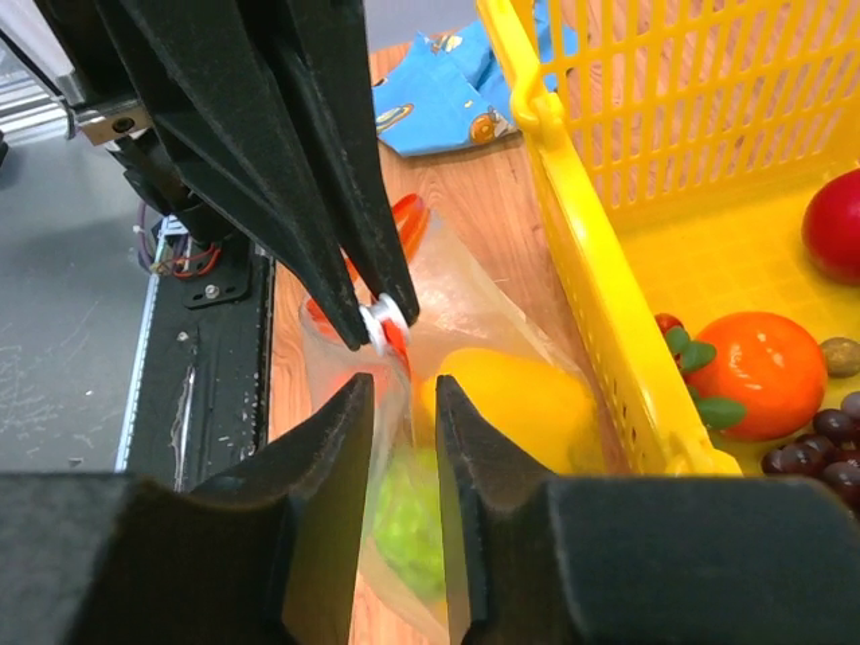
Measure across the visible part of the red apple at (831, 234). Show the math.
Actual span: about 6.8 cm
Opposite edges: (831, 182), (831, 277)
Span in the image = 277 - 182 = 95 px
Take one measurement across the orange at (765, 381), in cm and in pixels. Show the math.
Actual span: about 8.1 cm
Opposite edges: (722, 317), (798, 429)
Span in the image = sqrt((798 - 722)^2 + (429 - 317)^2) = 135 px
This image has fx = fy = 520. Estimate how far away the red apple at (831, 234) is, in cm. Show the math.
Distance = focal length * actual span / span in the image = 520 * 6.8 / 95 = 37.2 cm
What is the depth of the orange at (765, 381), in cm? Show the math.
Distance = focal length * actual span / span in the image = 520 * 8.1 / 135 = 31.2 cm
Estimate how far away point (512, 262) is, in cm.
47.1
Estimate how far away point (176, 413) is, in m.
0.465
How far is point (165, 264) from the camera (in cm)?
55.8
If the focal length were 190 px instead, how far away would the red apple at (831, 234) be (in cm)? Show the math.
Distance = focal length * actual span / span in the image = 190 * 6.8 / 95 = 13.6 cm
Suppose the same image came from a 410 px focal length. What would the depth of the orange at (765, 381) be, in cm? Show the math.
Distance = focal length * actual span / span in the image = 410 * 8.1 / 135 = 24.6 cm
